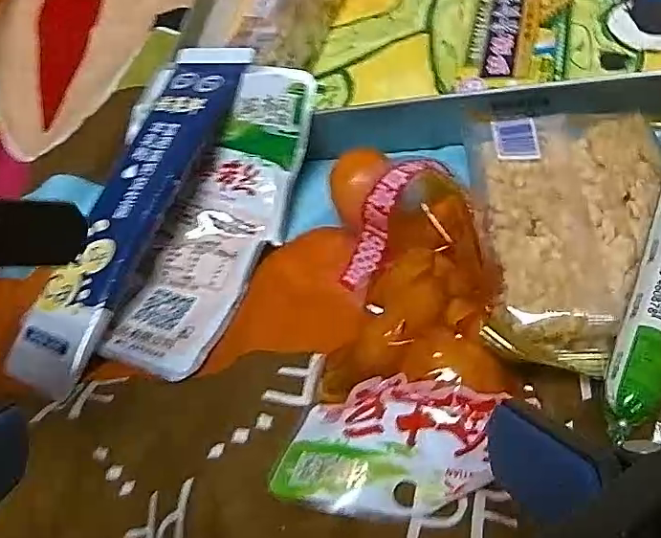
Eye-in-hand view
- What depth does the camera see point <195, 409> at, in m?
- 0.241 m
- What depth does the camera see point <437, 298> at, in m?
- 0.225 m
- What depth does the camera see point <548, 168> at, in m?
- 0.247 m
